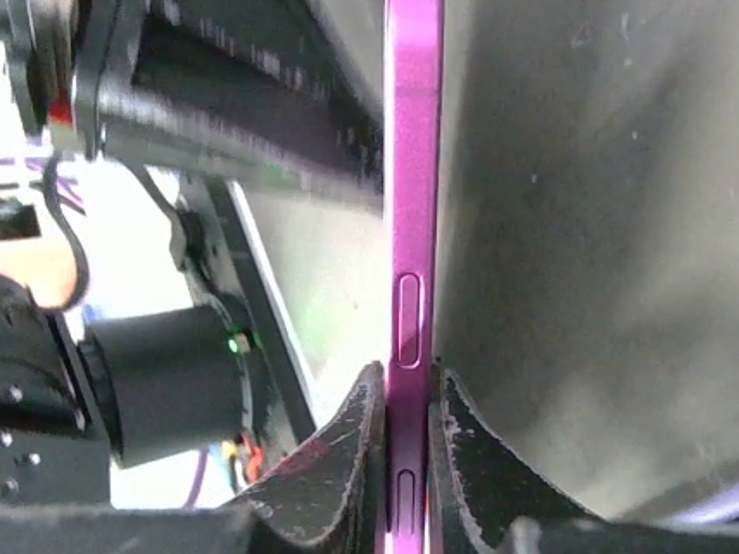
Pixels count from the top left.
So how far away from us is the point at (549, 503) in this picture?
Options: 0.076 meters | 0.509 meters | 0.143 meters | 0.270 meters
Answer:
0.076 meters
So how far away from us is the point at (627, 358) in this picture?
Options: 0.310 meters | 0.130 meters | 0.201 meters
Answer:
0.130 meters
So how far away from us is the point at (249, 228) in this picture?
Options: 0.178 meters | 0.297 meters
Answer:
0.297 meters
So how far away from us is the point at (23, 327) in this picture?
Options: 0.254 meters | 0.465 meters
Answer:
0.254 meters
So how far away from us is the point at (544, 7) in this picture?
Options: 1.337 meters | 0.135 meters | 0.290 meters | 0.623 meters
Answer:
0.135 meters
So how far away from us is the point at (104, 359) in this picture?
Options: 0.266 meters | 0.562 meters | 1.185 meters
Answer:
0.266 meters
